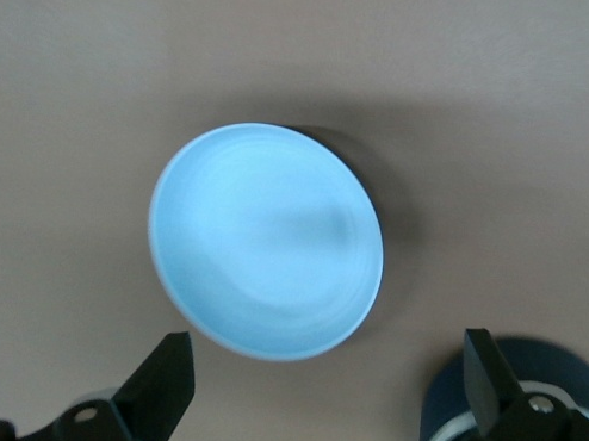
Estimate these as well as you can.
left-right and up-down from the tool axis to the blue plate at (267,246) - 6.5 cm left, 3.0 cm down
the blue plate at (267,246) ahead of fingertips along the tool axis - 22.4 cm
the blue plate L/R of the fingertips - left
